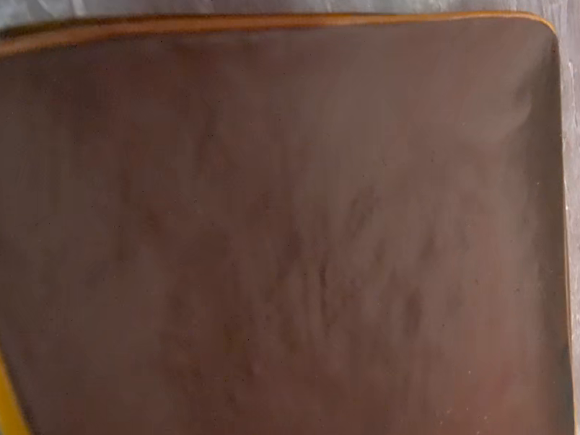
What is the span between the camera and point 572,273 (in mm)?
274

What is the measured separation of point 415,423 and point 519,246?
0.10 metres

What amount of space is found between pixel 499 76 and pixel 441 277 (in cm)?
9.0

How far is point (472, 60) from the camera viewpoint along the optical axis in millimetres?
186

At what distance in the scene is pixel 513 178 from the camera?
0.21 meters

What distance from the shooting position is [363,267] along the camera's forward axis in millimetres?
140

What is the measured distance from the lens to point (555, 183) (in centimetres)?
24.1

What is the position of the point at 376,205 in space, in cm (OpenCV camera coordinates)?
(2.7, -0.3, 14.6)

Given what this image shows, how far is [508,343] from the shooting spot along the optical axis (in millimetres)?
199

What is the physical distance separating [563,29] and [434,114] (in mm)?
149

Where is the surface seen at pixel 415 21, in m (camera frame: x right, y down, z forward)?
(0.043, -0.060, 0.165)

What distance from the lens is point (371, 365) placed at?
14.1 centimetres

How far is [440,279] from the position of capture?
0.539ft

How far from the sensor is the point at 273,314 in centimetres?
12.1

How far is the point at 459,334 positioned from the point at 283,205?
0.293 feet

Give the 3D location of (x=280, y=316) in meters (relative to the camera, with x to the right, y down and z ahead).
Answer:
(-0.002, 0.024, 0.122)

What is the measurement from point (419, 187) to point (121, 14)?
0.10 metres

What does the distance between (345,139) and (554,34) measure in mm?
166
